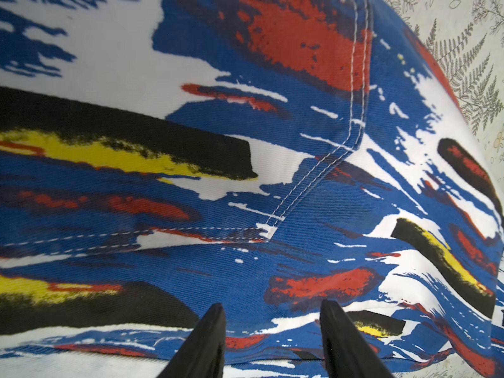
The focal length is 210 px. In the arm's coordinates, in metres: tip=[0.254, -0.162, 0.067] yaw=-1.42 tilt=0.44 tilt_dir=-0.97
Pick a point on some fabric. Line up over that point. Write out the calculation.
Fabric: pixel (237, 154)
Going straight down, the gripper lands at: (243, 258)
Gap right in the picture ~ -0.002 m
Gap up in the picture ~ 0.061 m
Picture right, in the arm's axes = (cos(yaw), sin(yaw)) = (cos(-1.42), sin(-1.42)) = (0.150, -0.989)
Picture up, in the arm's axes = (-sin(yaw), cos(yaw)) = (0.989, 0.150)
Move = gap right * picture right + gap up * picture up = -0.002 * (0.150, -0.989) + 0.061 * (0.989, 0.150) = (0.060, 0.011) m
Target = tip + move = (0.254, -0.162) + (0.060, 0.011) = (0.314, -0.151) m
Length of the move = sqrt(0.060**2 + 0.011**2) = 0.061 m
Lined up already (within 0.02 m)? 0.061 >= 0.02, so no
